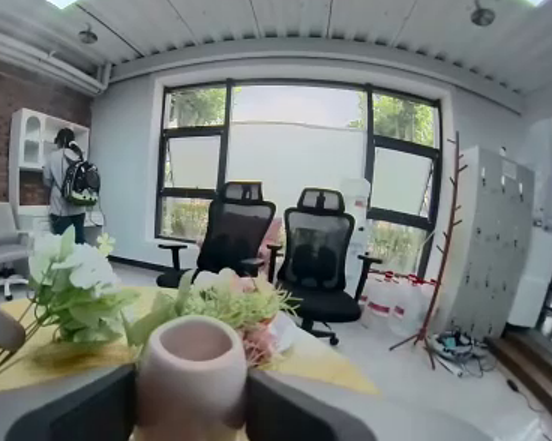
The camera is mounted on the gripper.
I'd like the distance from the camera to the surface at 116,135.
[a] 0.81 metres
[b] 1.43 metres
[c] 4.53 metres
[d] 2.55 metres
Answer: d
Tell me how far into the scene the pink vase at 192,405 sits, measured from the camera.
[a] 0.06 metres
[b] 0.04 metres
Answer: a
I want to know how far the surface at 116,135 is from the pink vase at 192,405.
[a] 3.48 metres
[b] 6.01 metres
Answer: a
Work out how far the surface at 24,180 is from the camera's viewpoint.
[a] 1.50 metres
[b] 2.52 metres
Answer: a
